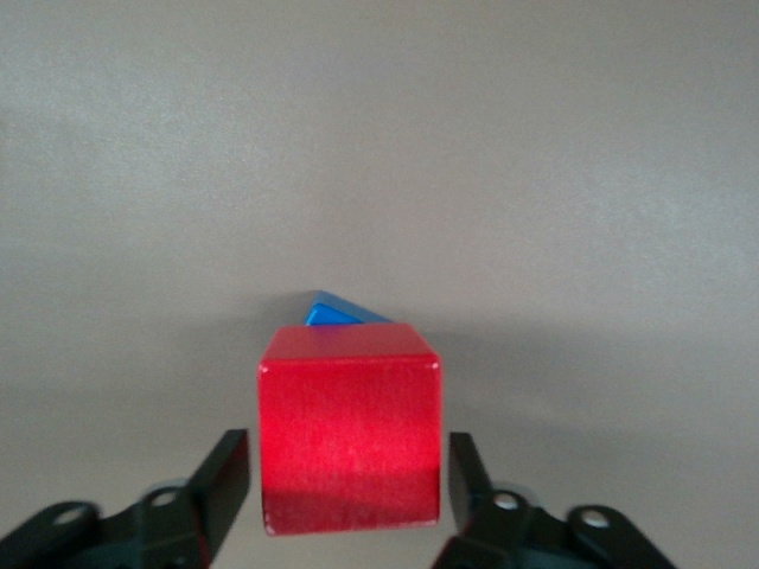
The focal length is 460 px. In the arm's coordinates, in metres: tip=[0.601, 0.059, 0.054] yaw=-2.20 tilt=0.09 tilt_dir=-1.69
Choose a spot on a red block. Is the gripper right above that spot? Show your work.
Red block: at (350, 428)
Spot straight below the gripper: (352, 453)
Offset right in the image ≈ -0.002 m
Offset up in the image ≈ 0.023 m
Image right, in the arm's axes = (cos(yaw), sin(yaw)) = (cos(-2.20), sin(-2.20)) = (-0.589, -0.808)
Image up, in the arm's axes = (-sin(yaw), cos(yaw)) = (0.808, -0.589)
Move = offset right × image right + offset up × image up = -0.002 × (-0.589, -0.808) + 0.023 × (0.808, -0.589) = (0.020, -0.012) m
Target = tip + move = (0.601, 0.059) + (0.020, -0.012) = (0.621, 0.047) m
Distance to move = √(0.020² + (-0.012)²) = 0.023 m
Lined up (within 0.02 m)? 0.023 ≥ 0.02, so no
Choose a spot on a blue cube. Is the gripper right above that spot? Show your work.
Blue cube: at (335, 313)
Spot straight below the gripper: (352, 453)
Offset right in the image ≈ -0.006 m
Offset up in the image ≈ 0.047 m
Image right, in the arm's axes = (cos(yaw), sin(yaw)) = (cos(-2.20), sin(-2.20)) = (-0.589, -0.808)
Image up, in the arm's axes = (-sin(yaw), cos(yaw)) = (0.808, -0.589)
Move = offset right × image right + offset up × image up = -0.006 × (-0.589, -0.808) + 0.047 × (0.808, -0.589) = (0.042, -0.023) m
Target = tip + move = (0.601, 0.059) + (0.042, -0.023) = (0.643, 0.036) m
Distance to move = √(0.042² + (-0.023)²) = 0.048 m
Lined up (within 0.02 m)? 0.048 ≥ 0.02, so no
